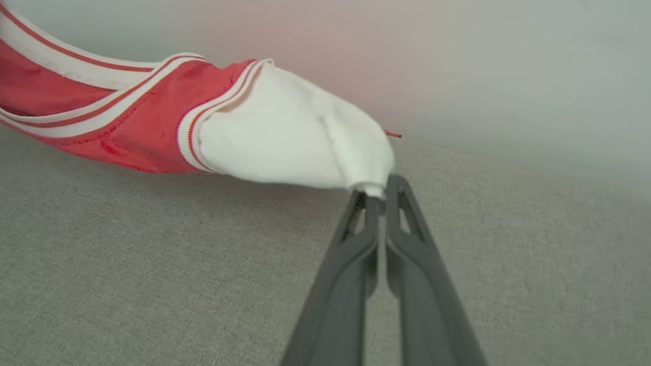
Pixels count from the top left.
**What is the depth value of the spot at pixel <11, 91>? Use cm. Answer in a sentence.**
The z-distance from the camera to the spot at pixel <11, 91> is 21.9 cm.

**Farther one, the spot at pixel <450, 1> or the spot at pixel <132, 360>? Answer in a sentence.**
Depth comparison of the spot at pixel <450, 1> and the spot at pixel <132, 360>: the farther is the spot at pixel <450, 1>.

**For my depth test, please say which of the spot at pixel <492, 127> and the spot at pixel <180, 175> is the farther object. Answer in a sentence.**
As for the spot at pixel <492, 127> and the spot at pixel <180, 175>, the farther away is the spot at pixel <492, 127>.

